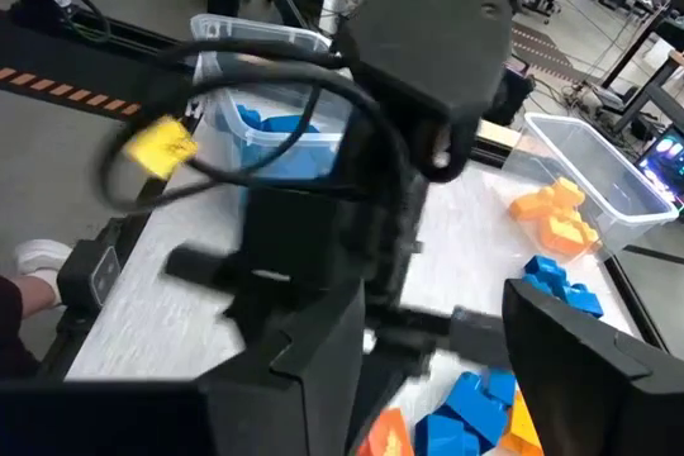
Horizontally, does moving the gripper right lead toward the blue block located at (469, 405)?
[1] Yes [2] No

[1] Yes

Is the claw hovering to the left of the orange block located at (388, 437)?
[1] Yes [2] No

[2] No

